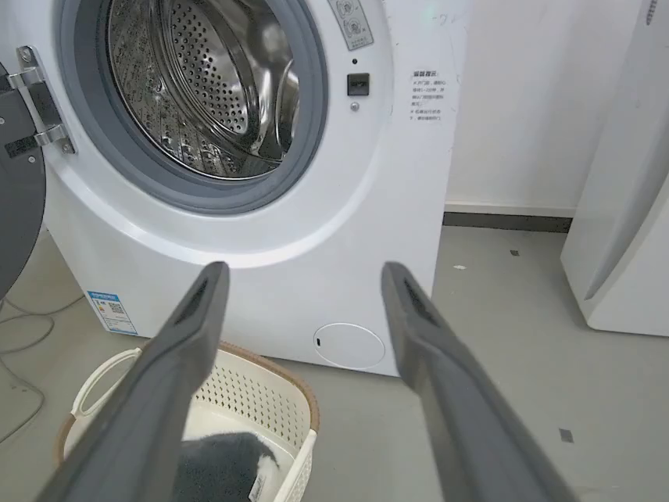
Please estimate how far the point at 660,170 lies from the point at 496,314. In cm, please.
approximately 35.2 centimetres

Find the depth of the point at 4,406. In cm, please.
approximately 63.8 centimetres

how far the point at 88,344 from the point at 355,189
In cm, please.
approximately 66.8 centimetres

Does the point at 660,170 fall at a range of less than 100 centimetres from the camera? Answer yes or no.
yes

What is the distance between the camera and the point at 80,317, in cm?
approximately 81.5 centimetres

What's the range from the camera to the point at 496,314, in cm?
approximately 78.4 centimetres

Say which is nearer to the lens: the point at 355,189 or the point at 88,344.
the point at 355,189

